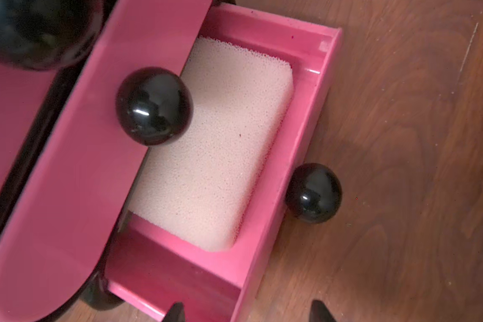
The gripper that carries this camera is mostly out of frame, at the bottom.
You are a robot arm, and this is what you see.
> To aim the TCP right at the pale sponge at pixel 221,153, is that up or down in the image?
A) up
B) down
A
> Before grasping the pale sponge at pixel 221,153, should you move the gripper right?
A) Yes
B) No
B
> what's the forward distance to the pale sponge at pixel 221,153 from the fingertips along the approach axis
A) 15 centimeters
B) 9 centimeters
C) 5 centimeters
B
